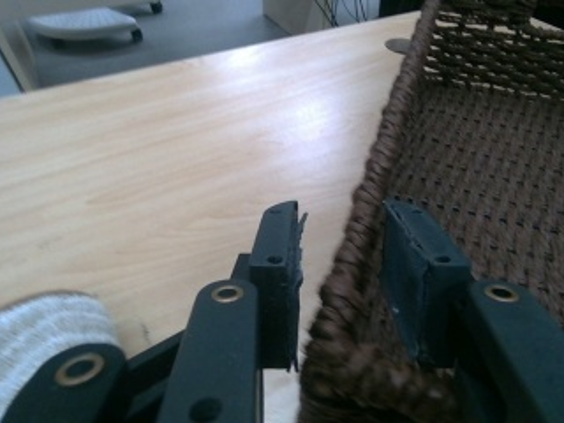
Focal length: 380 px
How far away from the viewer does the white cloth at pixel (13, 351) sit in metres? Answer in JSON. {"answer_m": 0.154}
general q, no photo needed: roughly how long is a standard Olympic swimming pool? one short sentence An Olympic swimming pool is 50 metres long.
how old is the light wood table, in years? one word Unknown
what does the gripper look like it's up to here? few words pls Seems to be gripping a basket's edge
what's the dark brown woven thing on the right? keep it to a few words A wicker-style basket
